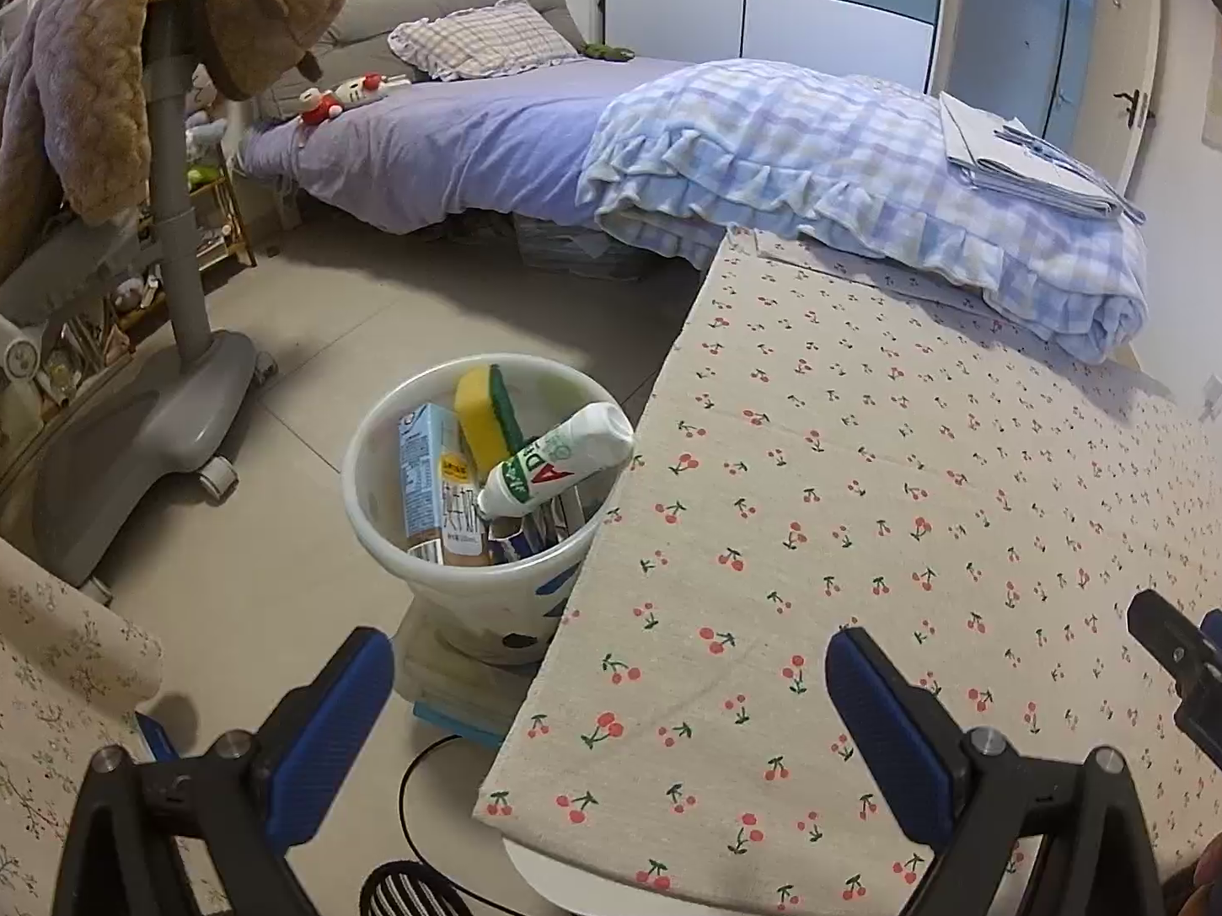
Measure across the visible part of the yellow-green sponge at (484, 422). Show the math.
True size ≈ 3.8 cm
Opposite edges: (460, 431), (514, 412)
Size in pixels = √((514 - 460)² + (431 - 412)²) = 57 px
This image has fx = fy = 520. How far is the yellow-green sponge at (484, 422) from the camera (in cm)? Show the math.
Distance from the camera = focal length · true size / size in pixels = 520 · 3.8 / 57 = 34.7 cm
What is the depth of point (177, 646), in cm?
50.0
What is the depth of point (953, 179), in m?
0.376
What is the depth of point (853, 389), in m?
0.349
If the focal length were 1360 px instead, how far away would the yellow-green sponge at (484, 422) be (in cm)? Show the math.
Distance from the camera = focal length · true size / size in pixels = 1360 · 3.8 / 57 = 90.7 cm
